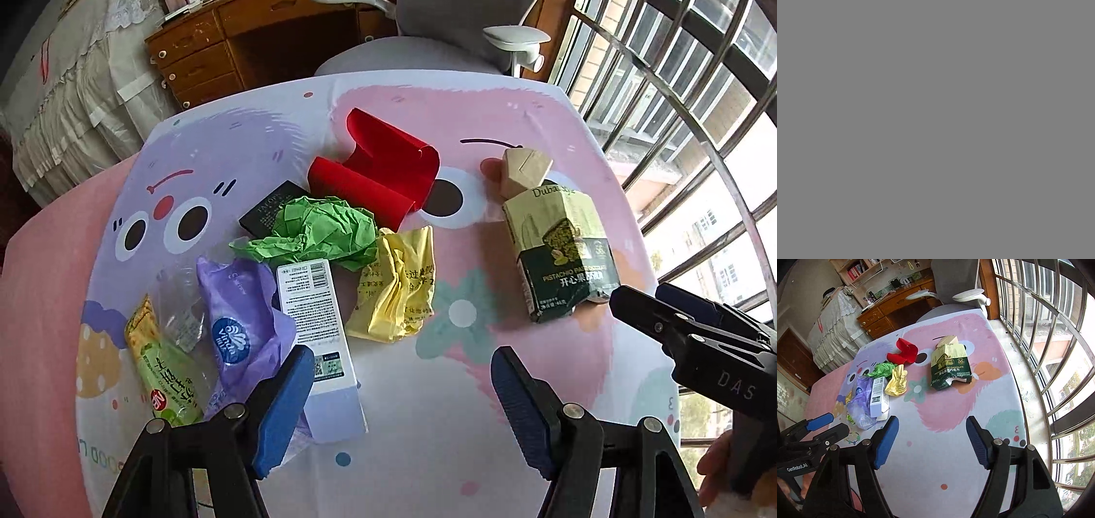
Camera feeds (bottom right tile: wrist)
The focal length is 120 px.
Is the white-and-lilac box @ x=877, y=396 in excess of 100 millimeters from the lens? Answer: yes
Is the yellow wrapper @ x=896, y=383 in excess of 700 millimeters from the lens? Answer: no
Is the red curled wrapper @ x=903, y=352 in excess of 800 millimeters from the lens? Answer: no
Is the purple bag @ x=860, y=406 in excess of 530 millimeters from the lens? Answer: no
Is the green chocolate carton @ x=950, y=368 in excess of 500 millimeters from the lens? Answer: no
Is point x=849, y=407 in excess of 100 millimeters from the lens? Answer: yes
